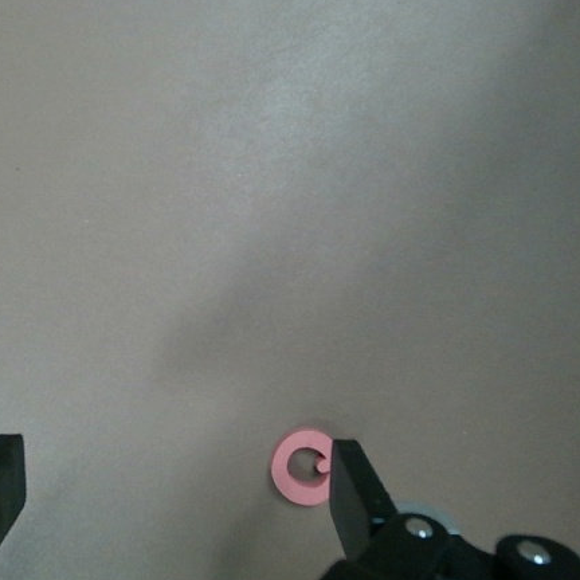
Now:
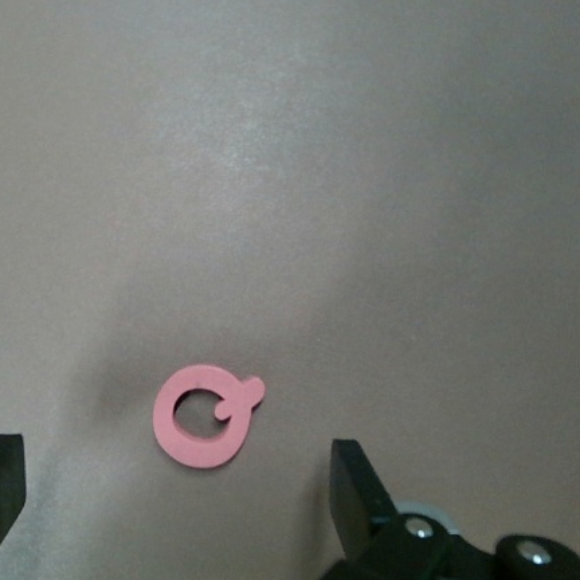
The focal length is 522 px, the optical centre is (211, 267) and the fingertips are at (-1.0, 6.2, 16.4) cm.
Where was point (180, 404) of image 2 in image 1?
[291, 457]
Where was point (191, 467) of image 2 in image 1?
[291, 501]
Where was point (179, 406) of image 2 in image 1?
[291, 458]
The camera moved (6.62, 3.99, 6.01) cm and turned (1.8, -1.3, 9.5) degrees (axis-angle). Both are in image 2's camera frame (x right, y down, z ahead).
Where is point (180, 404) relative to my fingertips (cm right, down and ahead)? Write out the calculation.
Same point in image 1: (291, 457)
Lens distortion: small
With the camera's turn undone = (291, 457) rotated by (-1.8, 1.3, -9.5) degrees = (336, 459)
Shift in x = 336 - 180 = 156 px
Pixels from centre = 336 - 211 = 125 px
Depth = (focal length * move right - pixels from centre * move ahead) / shift = (522 * 6.62 - 125 * 6.01) / 156 = (3455.64 - 751.25) / 156 = 2704.39 / 156 = 17.3 cm
Right of the camera = (x - centre x) * depth / focal length = (180 - 211) * 17.3 / 522 = -1.0 cm
Down from the camera = (y - centre y) * depth / focal length = (404 - 267) * 17.3 / 522 = 4.5 cm
From the fingertips = (right, down, depth) - fingertips = (-1.0, 4.5, 17.3) - (-1.0, 6.2, 16.4) = (0.0, -1.7, 0.9) cm
Between the fingers? maybe
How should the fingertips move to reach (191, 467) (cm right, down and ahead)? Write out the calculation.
Same point in image 1: (291, 501)
Lens distortion: small
With the camera's turn undone = (291, 501) rotated by (-1.8, 1.3, -9.5) degrees = (344, 504)
Shift in x = 344 - 191 = 153 px
Pixels from centre = 344 - 211 = 133 px
Depth = (focal length * move right - pixels from centre * move ahead) / shift = (522 * 6.62 - 133 * 6.01) / 153 = (3455.64 - 799.33) / 153 = 2656.31 / 153 = 17.4 cm
Right of the camera = (x - centre x) * depth / focal length = (191 - 211) * 17.4 / 522 = -0.7 cm
Down from the camera = (y - centre y) * depth / focal length = (467 - 267) * 17.4 / 522 = 6.7 cm
From the fingertips = (right, down, depth) - fingertips = (-0.7, 6.7, 17.4) - (-1.0, 6.2, 16.4) = (0.3, 0.5, 1.0) cm
Between the fingers? maybe
